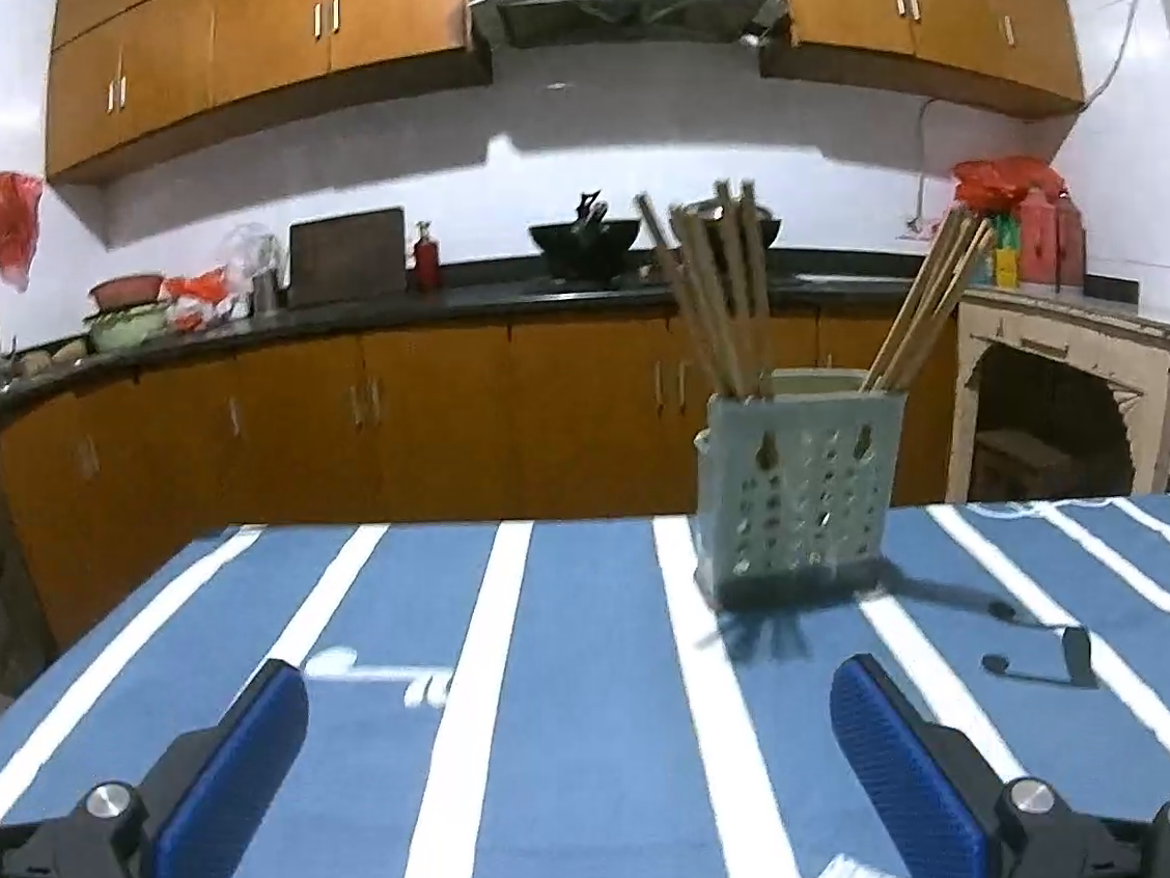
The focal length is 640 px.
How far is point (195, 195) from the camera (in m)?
1.913
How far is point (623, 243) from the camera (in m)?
1.652
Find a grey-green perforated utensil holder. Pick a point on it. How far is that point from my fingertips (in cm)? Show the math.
Where the fingertips would meet: pixel (571, 655), depth ≈ 13.1 cm
Grey-green perforated utensil holder: pixel (795, 470), depth ≈ 37.9 cm
Forward = object depth - fingertip depth = 37.9 - 13.1 = 24.8 cm
Right of the fingertips ≈ 13.8 cm
Down from the fingertips ≈ -4.6 cm
Straight-line distance = sqrt(forward^2 + right^2 + down^2) = sqrt(24.8^2 + 13.8^2 + (-4.6)^2) = 28.8 cm
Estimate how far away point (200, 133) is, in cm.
167.2
